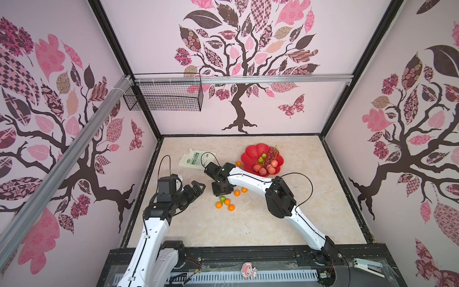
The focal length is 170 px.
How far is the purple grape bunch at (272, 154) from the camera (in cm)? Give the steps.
True span ≈ 12.7 cm
Endpoints: (270, 164), (275, 145)
Span in pixels = sqrt((275 - 270)^2 + (164 - 145)^2) = 20 px
Depth = focal length * true span / span in pixels = 170 * 12.7 / 20 = 108.0 cm
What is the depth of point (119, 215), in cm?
85.2
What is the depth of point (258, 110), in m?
1.142
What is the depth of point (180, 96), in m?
0.813
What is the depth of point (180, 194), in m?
0.680
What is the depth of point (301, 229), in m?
0.630
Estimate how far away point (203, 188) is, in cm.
76.2
